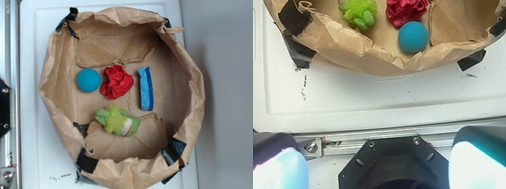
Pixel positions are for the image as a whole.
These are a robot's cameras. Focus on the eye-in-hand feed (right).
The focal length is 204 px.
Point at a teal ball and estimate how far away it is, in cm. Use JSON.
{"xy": [414, 36], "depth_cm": 26.5}
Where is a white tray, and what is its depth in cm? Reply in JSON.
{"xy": [386, 95], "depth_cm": 28.9}
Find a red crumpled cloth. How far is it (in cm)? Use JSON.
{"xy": [405, 3], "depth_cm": 25.5}
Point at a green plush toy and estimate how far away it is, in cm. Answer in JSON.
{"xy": [357, 6], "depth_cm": 25.2}
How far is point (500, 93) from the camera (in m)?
0.283
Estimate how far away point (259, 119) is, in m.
0.291
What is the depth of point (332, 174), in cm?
28.2
